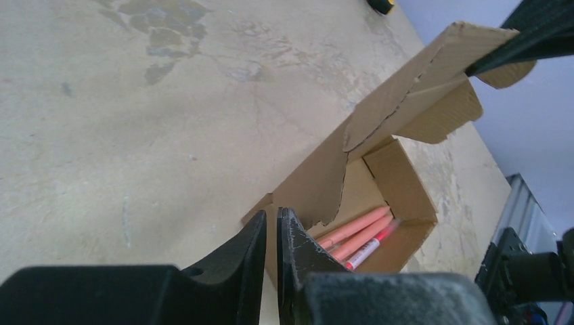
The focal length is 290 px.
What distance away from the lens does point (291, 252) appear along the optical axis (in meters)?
0.093

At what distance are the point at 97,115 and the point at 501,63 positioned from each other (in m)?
0.264

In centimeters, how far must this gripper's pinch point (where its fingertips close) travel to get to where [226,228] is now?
9.0

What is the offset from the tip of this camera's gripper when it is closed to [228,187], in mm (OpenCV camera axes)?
(-43, -5, 89)

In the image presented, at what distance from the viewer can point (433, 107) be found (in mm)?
259

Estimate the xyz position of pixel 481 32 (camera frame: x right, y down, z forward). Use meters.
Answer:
(0.076, -0.053, 0.115)

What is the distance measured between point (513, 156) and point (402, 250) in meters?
0.520

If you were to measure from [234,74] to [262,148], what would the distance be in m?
0.080

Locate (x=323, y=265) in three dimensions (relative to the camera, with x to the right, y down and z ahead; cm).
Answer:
(1.0, 2.9, 8.4)

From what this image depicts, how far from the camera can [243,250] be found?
0.306 ft

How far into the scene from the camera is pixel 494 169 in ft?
1.893

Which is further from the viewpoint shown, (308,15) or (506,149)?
(506,149)

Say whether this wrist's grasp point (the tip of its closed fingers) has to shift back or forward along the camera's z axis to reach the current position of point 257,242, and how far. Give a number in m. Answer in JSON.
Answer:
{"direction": "back", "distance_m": 0.041}

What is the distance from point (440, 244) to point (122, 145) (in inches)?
14.86

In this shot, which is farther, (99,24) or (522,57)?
(99,24)

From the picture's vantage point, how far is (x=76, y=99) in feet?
0.646

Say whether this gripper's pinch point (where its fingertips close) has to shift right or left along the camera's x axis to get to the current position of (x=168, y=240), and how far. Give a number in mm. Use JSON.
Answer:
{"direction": "left", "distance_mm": 76}

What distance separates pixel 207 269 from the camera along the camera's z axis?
0.252 ft

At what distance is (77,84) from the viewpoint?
0.657 feet

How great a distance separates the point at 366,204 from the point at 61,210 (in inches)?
10.40

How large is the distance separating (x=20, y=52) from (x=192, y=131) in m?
0.117

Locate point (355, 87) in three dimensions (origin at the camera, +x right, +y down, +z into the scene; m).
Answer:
(0.088, -0.104, 0.398)

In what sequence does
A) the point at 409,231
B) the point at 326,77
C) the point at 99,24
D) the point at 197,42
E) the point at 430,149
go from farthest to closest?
the point at 430,149
the point at 326,77
the point at 409,231
the point at 197,42
the point at 99,24

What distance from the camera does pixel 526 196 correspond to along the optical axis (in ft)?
2.002

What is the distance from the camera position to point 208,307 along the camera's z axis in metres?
0.048

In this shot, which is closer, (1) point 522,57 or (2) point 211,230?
(1) point 522,57

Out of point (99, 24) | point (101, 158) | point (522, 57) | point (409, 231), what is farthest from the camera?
point (409, 231)
